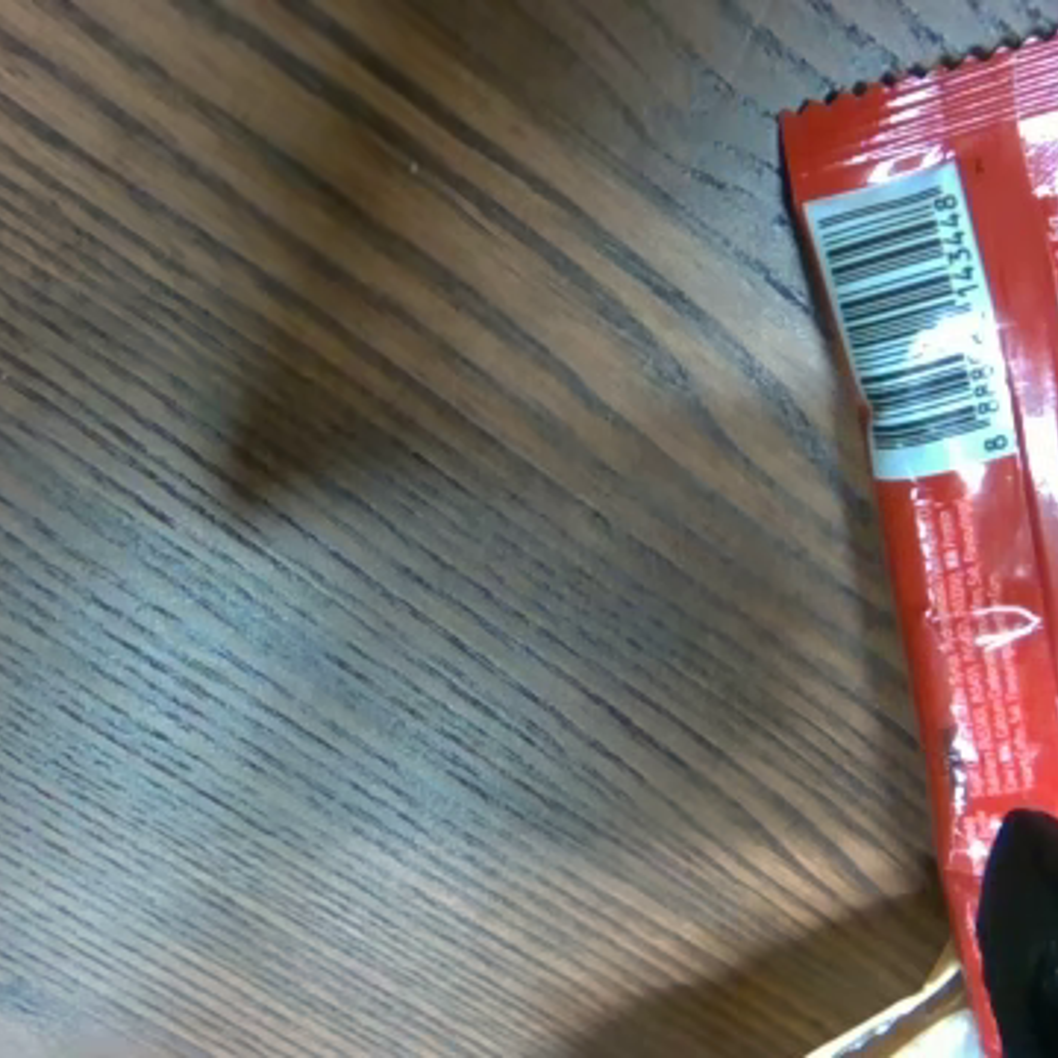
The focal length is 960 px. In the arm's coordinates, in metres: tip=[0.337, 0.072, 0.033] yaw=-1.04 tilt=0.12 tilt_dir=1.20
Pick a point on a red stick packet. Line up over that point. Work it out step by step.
Red stick packet: at (962, 174)
Going straight down, the gripper lands at: (476, 667)
Gap right in the picture ≈ 0.052 m
Gap up in the picture ≈ 0.066 m
Picture right, in the arm's axes = (cos(yaw), sin(yaw)) = (cos(-1.04), sin(-1.04)) = (0.506, -0.862)
Picture up, in the arm's axes = (-sin(yaw), cos(yaw)) = (0.862, 0.506)
Move = gap right × picture right + gap up × picture up = 0.052 × (0.506, -0.862) + 0.066 × (0.862, 0.506) = (0.083, -0.011) m
Target = tip + move = (0.337, 0.072) + (0.083, -0.011) = (0.420, 0.061) m
Length of the move = √(0.083² + (-0.011)²) = 0.084 m
Lined up before moving (within 0.02 m)? 0.084 ≥ 0.02, so no
